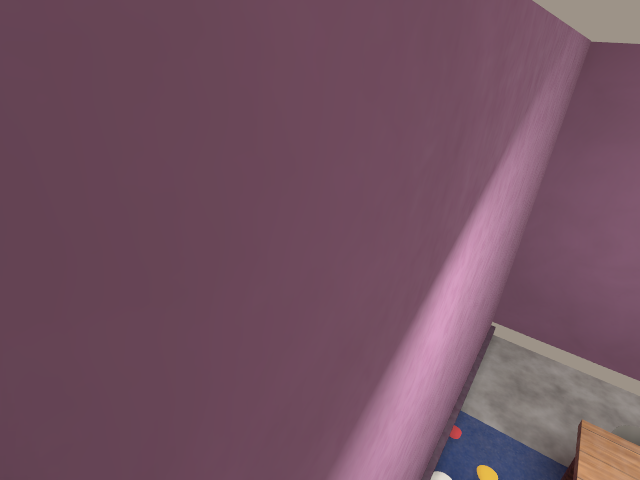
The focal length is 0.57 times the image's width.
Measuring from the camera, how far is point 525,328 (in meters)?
3.319

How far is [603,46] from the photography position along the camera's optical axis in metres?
2.363

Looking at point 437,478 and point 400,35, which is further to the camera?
point 437,478

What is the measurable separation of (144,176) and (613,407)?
11.758ft

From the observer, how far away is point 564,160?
2.701 m

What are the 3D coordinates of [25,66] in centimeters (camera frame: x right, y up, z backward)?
(-8.4, 4.9, -10.7)

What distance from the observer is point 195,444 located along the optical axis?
0.233 metres

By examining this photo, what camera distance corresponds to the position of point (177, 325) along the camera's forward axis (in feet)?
0.617

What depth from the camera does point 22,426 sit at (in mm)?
139

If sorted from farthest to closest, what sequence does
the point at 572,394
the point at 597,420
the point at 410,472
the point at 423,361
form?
1. the point at 572,394
2. the point at 597,420
3. the point at 410,472
4. the point at 423,361

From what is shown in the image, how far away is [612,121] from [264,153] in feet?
10.114

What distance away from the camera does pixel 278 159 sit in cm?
21.2

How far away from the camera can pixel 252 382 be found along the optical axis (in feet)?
0.870

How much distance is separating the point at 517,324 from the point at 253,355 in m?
3.645

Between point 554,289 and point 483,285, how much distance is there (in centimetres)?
202.2

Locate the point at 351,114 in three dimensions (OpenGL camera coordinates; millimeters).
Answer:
(22, 87, -261)

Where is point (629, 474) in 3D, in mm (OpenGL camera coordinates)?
(1271, -963, -1542)

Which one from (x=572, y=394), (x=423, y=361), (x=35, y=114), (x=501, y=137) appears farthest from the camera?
(x=572, y=394)

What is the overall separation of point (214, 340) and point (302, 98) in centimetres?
14.7

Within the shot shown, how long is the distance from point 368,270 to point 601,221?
305.4 centimetres

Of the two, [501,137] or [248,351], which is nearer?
[248,351]

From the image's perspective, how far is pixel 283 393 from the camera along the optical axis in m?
0.312
